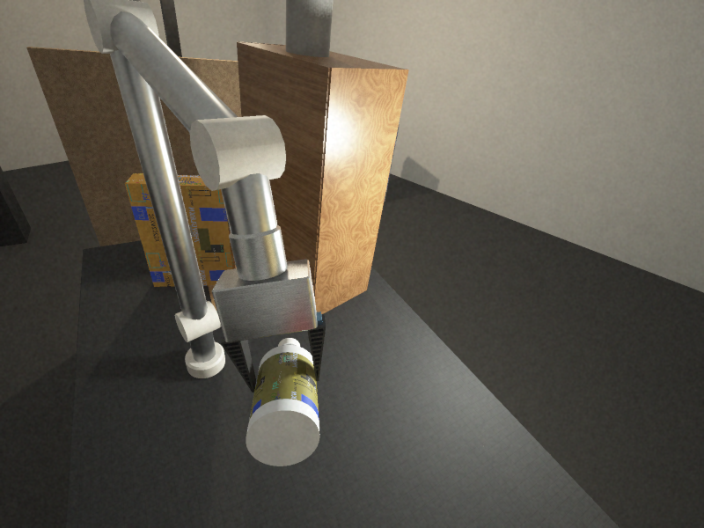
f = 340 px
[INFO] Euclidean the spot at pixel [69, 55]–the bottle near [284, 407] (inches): 49.5
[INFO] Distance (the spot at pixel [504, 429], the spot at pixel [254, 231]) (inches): 25.7
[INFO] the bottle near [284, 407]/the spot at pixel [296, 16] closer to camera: bottle near [284, 407]
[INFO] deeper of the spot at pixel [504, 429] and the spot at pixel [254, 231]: spot at pixel [504, 429]
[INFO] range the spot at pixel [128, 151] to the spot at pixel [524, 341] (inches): 76.5
